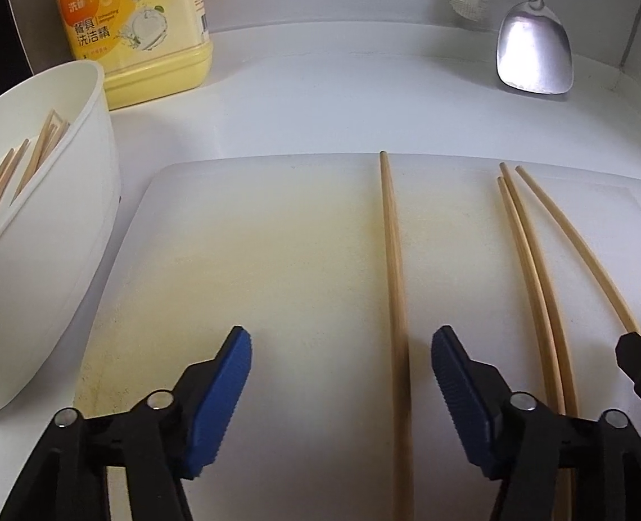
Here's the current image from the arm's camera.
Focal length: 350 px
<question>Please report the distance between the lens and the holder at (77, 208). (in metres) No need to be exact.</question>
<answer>0.13 m</answer>
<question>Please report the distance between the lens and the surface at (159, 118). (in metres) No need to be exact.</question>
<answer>0.26 m</answer>
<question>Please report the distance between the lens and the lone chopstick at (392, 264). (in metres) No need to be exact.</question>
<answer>0.15 m</answer>
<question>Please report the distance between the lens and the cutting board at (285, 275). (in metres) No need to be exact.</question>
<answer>0.15 m</answer>
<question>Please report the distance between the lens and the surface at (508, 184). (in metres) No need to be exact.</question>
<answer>0.17 m</answer>
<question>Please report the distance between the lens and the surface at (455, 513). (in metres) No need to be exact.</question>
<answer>0.09 m</answer>
